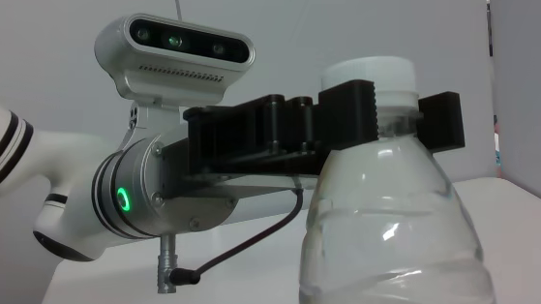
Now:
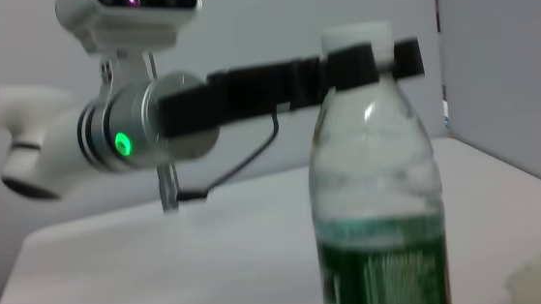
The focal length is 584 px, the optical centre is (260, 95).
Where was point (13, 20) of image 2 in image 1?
[55, 42]
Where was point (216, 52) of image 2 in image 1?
[256, 79]
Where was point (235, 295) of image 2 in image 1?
out of view
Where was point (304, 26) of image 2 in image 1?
[349, 55]
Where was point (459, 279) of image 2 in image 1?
out of view
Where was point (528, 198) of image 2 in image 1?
out of view
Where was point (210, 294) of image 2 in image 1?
out of view
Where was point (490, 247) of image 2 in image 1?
out of view
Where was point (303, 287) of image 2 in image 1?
out of view
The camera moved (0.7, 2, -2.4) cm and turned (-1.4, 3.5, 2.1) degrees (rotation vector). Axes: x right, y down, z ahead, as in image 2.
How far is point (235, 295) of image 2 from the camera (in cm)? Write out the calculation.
Match in image 1: out of view, so can't triangulate
Depth by eye: about 53.6 cm
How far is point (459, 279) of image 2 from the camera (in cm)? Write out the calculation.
Match in image 1: out of view, so can't triangulate
Depth by eye: about 50.8 cm
